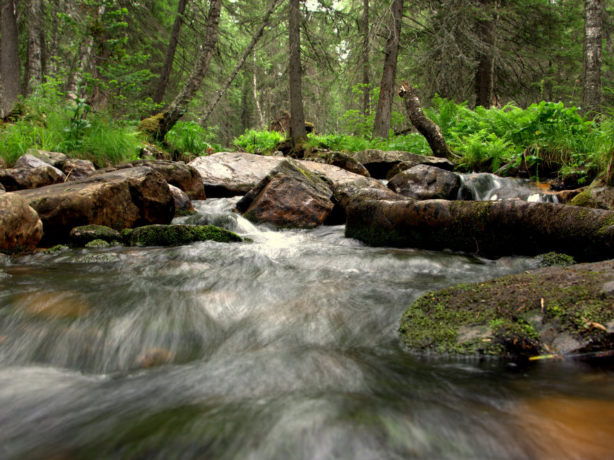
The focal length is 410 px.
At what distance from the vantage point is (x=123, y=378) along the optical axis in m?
2.22

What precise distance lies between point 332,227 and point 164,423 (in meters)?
5.08

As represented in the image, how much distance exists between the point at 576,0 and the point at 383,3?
11.6 meters

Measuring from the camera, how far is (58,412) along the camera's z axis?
188 cm

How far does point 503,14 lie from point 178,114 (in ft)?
38.7

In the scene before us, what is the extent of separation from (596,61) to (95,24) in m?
12.4

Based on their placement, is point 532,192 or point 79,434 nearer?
point 79,434

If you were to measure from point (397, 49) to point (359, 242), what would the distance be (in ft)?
30.0

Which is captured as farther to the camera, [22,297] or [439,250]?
[439,250]

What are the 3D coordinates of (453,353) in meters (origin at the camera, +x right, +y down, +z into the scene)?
(0.75, 0.64, 2.11)

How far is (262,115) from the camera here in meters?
32.2

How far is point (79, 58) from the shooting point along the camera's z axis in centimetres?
1141

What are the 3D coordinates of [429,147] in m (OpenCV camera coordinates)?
(3.39, -2.28, 11.21)

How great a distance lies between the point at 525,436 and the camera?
1384 mm

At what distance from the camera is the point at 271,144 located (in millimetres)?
15211

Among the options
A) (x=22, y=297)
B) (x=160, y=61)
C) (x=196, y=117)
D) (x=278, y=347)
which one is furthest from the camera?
(x=196, y=117)

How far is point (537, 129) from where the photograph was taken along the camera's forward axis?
820 centimetres

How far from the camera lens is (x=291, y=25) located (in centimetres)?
1313

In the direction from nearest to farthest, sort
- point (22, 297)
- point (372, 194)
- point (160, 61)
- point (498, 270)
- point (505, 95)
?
1. point (22, 297)
2. point (498, 270)
3. point (372, 194)
4. point (505, 95)
5. point (160, 61)

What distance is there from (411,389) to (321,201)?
5.25m

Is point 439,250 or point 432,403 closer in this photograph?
point 432,403

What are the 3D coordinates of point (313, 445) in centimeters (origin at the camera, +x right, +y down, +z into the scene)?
(2, 74, 143)

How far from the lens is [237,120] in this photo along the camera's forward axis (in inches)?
1306
